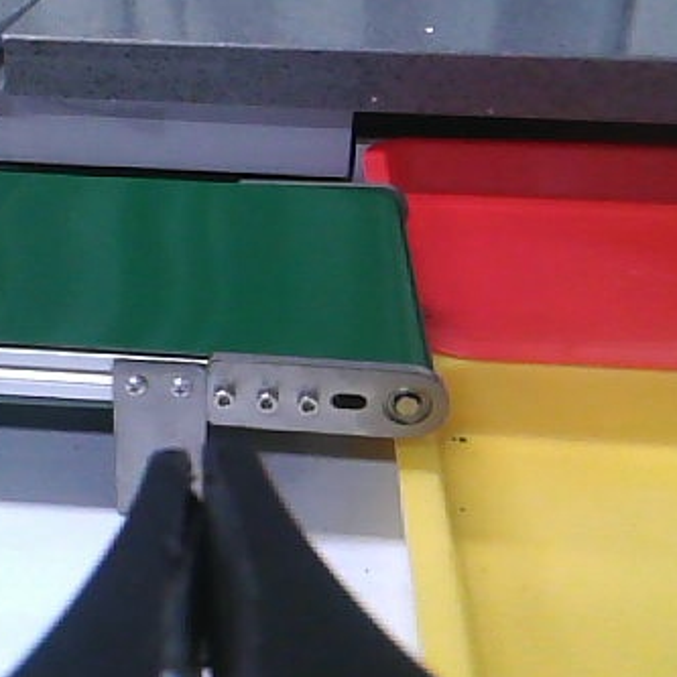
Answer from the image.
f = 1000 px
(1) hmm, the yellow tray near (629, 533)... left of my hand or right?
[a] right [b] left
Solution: a
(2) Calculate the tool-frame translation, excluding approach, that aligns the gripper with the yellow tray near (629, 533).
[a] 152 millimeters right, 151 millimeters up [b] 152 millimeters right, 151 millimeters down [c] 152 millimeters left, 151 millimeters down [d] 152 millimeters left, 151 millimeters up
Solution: b
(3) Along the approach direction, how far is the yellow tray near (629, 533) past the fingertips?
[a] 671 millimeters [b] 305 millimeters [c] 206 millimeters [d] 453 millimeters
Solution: c
